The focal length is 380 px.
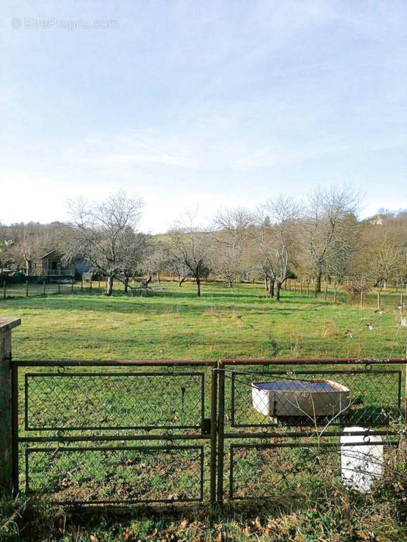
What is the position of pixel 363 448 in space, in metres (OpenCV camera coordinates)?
(1.38, 1.53, 3.29)

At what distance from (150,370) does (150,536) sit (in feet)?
13.4

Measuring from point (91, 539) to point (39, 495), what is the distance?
0.63 m

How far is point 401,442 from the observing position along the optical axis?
9.07 ft

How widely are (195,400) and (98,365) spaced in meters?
3.13

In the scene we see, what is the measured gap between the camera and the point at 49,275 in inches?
1432

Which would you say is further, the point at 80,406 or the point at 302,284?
the point at 302,284

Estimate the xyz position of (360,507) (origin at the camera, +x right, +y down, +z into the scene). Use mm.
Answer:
(1061, 1601, 2572)

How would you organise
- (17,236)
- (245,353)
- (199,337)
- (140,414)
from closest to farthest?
(140,414), (245,353), (199,337), (17,236)

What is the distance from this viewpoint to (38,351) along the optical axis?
8055 millimetres

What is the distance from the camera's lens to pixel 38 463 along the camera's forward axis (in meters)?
3.71

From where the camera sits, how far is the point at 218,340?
9617 mm

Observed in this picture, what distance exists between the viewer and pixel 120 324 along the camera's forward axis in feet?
38.6

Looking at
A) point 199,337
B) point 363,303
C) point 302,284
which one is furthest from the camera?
point 302,284

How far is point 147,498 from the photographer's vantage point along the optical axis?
298 cm

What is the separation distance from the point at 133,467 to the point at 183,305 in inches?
525

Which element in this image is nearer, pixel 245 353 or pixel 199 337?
pixel 245 353

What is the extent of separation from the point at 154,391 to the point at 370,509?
3699mm

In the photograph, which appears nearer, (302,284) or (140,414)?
(140,414)

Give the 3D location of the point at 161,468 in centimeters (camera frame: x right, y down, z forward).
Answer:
(-40, 191, 368)

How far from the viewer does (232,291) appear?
2622cm

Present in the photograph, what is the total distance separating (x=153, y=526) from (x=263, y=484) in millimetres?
1167

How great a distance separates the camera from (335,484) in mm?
2783
